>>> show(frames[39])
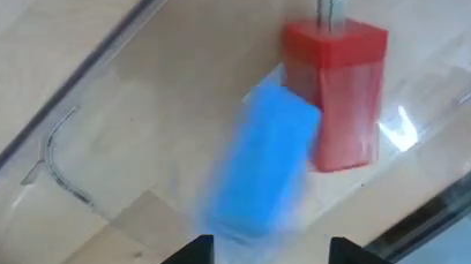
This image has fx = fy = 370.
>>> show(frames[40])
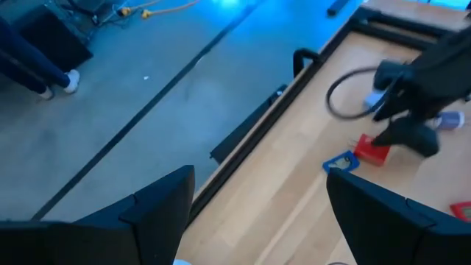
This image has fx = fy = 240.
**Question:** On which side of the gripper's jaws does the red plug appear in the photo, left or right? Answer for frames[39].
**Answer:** right

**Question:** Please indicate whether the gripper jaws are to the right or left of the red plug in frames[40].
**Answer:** left

